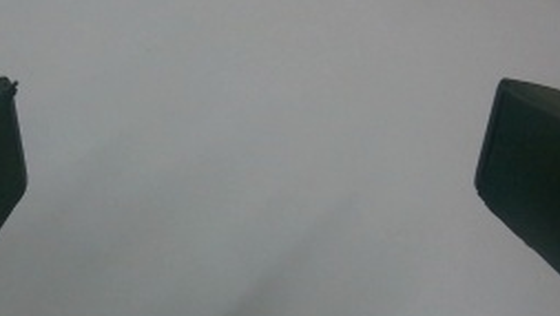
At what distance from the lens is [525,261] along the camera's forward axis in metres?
0.211

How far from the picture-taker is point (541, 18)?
12.94 inches

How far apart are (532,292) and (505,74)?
13.2cm

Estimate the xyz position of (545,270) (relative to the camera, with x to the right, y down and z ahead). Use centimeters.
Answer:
(10.5, 4.5, 21.1)

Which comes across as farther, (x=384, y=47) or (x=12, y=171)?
(x=384, y=47)

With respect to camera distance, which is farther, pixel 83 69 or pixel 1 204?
pixel 83 69

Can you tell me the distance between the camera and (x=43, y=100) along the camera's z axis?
198 millimetres

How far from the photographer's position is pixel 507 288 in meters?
0.202

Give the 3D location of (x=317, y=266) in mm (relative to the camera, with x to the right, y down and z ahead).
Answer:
(13, 40, 185)

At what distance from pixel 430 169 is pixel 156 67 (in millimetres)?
136

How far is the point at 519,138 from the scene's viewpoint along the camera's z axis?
2.91 inches

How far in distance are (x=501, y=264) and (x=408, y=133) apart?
2.66 inches

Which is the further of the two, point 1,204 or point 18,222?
point 18,222

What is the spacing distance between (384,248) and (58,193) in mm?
128

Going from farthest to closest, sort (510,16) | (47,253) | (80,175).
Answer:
(510,16) → (80,175) → (47,253)

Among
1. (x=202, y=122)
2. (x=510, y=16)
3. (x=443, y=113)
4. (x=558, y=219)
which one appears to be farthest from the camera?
(x=510, y=16)

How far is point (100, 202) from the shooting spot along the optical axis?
0.178m

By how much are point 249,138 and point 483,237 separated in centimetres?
10.5

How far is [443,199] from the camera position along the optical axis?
0.721 feet

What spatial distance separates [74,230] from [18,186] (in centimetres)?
9.9

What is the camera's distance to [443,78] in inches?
10.60

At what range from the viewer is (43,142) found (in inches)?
7.33

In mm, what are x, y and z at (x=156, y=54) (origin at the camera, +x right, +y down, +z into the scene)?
(-62, -52, 231)
